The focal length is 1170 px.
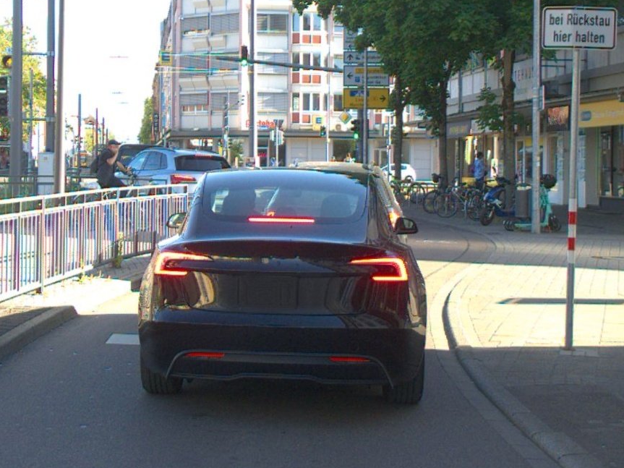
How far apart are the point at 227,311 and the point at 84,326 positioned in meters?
3.82

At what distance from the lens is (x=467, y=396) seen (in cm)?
794

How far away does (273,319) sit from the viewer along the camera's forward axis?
6.93 metres

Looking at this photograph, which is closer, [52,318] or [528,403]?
[528,403]

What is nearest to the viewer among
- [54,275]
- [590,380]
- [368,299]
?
[368,299]

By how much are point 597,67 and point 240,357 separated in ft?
103

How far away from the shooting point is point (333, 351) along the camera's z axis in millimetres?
6858

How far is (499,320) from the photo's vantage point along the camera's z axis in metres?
11.3

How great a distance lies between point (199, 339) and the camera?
6.92 m

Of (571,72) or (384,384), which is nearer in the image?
(384,384)

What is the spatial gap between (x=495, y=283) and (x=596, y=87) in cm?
2333

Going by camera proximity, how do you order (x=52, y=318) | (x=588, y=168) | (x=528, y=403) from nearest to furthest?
1. (x=528, y=403)
2. (x=52, y=318)
3. (x=588, y=168)

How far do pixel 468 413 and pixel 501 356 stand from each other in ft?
6.83

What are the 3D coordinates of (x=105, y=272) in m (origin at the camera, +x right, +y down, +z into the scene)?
(-2.39, 0.42, 13.39)

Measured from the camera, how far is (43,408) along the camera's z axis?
719 cm

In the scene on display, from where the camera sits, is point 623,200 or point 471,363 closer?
point 471,363

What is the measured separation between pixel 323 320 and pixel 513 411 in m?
1.48

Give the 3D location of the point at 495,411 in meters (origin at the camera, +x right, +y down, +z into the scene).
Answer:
(1.14, 1.05, 7.53)

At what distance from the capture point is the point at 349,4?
38.0m

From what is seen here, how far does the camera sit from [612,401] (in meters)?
7.66

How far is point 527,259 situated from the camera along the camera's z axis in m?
18.5

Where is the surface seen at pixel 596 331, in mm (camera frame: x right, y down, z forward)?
(2529, 825, 10804)

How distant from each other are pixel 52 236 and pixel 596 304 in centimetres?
578
